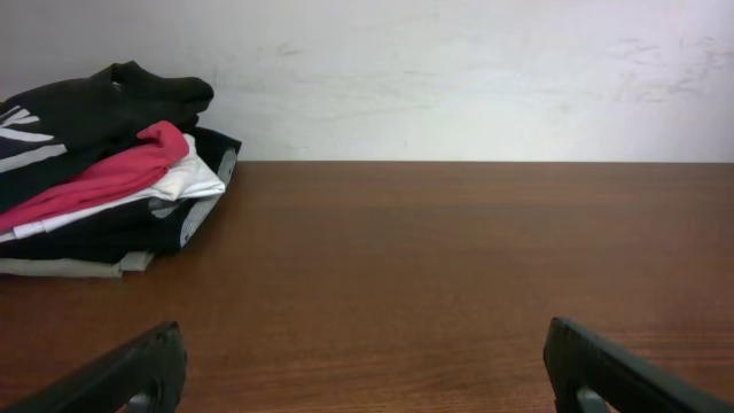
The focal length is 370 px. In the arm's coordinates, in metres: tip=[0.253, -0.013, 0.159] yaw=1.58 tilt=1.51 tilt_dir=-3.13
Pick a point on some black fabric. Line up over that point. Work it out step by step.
Black fabric: at (93, 110)
Where the gripper would land: below the image
Error right in the image ≈ -0.281 m
Error up in the image ≈ 0.308 m
Image right, in the arm's axes = (cos(yaw), sin(yaw)) = (cos(1.58), sin(1.58)) = (-0.009, 1.000)
Image up, in the arm's axes = (-sin(yaw), cos(yaw)) = (-1.000, -0.009)
Move = error right × image right + error up × image up = -0.281 × (-0.009, 1.000) + 0.308 × (-1.000, -0.009) = (-0.305, -0.284) m
New position = tip + move = (0.253, -0.013) + (-0.305, -0.284) = (-0.052, -0.297) m
Length of the move = √((-0.305)² + (-0.284)²) = 0.417 m
Lined up to begin with (within 0.02 m)? 0.417 ≥ 0.02, so no
